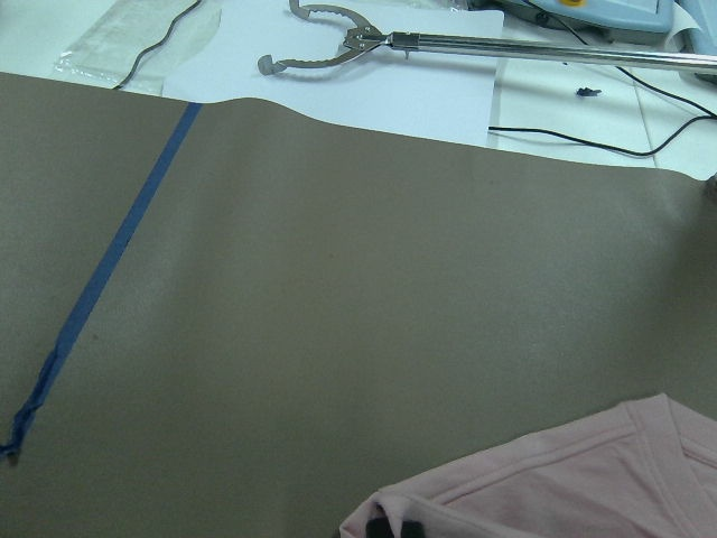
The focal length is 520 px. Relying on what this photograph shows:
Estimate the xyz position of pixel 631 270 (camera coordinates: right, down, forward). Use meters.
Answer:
(0.153, -0.001, 0.293)

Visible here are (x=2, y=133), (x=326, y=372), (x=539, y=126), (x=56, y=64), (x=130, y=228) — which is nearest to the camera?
(x=326, y=372)

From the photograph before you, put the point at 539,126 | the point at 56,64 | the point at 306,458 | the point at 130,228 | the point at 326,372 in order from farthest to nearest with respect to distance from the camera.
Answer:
the point at 56,64, the point at 539,126, the point at 130,228, the point at 326,372, the point at 306,458

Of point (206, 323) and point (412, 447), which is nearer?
point (412, 447)

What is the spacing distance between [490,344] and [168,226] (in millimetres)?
192

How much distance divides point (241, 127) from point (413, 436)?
9.47 inches

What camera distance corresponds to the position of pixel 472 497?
21.5 cm

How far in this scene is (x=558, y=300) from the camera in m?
0.279

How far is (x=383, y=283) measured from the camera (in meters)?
0.283

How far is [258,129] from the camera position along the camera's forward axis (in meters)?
0.360

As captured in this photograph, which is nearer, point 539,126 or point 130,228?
point 130,228

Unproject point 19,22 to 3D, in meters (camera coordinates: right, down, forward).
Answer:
(-0.443, -0.325, 0.675)

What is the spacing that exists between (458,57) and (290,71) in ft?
0.642

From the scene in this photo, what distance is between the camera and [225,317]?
0.267 metres

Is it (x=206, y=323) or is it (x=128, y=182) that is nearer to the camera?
(x=206, y=323)

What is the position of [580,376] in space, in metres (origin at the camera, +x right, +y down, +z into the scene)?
(0.107, 0.050, 0.252)

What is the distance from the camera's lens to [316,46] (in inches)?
24.58

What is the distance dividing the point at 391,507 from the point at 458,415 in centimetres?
5.7

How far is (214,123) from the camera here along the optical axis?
36.3 centimetres

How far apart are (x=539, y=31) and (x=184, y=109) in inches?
19.47

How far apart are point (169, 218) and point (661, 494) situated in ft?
0.935

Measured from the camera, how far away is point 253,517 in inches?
8.25

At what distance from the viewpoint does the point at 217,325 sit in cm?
26.4
